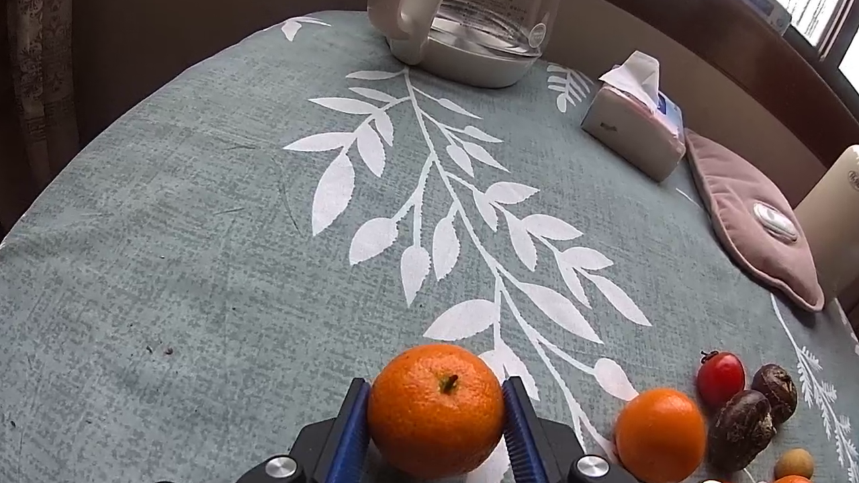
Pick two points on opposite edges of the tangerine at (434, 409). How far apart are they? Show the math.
Actual span ≈ 3.7 cm
Edges: (424, 344), (446, 478)
Span in the image = sqrt((446 - 424)^2 + (478 - 344)^2) = 136 px
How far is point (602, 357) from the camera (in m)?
0.176
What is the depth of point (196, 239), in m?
0.143
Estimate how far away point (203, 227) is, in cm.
14.7
